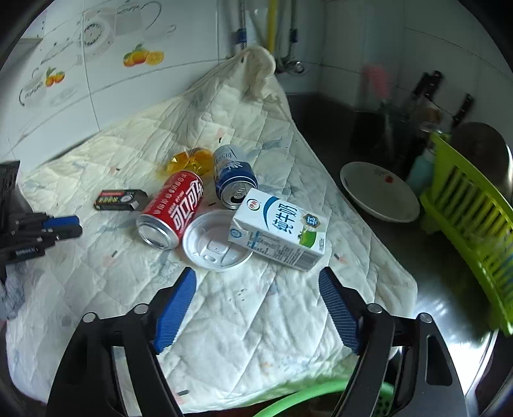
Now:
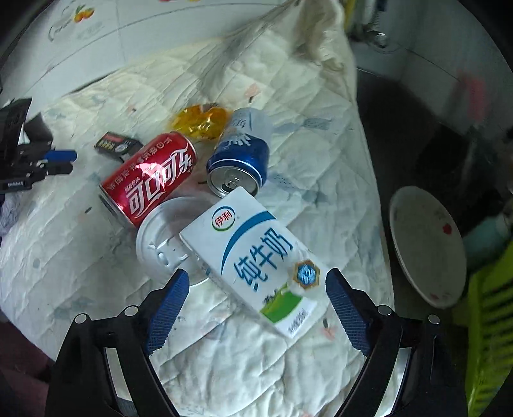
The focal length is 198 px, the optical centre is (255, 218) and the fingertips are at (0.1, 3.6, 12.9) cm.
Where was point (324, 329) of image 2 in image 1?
[338, 260]
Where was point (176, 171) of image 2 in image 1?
[196, 196]
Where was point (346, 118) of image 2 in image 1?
[290, 134]
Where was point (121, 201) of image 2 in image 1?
[168, 221]
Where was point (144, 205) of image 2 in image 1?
[184, 223]
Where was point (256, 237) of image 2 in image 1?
[275, 209]
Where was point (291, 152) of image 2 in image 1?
[263, 168]
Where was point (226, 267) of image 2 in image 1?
[269, 226]
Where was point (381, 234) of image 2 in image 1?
[342, 195]
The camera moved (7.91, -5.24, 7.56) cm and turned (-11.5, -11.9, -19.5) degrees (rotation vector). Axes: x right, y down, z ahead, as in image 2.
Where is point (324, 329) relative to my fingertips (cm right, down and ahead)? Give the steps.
Same point in image 1: (338, 260)
Lens distortion: too large to triangulate
Estimated depth ≈ 15.4 cm
Right of the camera ≈ 6.4 cm
Down from the camera ≈ 10.3 cm
Offset = (right, down, depth) − fingertips = (6.4, 10.3, 15.4) − (0.1, 3.6, 12.9) = (6.3, 6.7, 2.5) cm
Between the fingers? no
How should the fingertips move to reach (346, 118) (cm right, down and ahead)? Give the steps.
Same point in image 1: (290, 134)
Lens distortion: too large to triangulate
Estimated depth ≈ 24.3 cm
Right of the camera ≈ 13.5 cm
Down from the camera ≈ -14.8 cm
Offset = (right, down, depth) − fingertips = (13.5, -14.8, 24.3) − (0.1, 3.6, 12.9) = (13.4, -18.4, 11.4) cm
Between the fingers? no
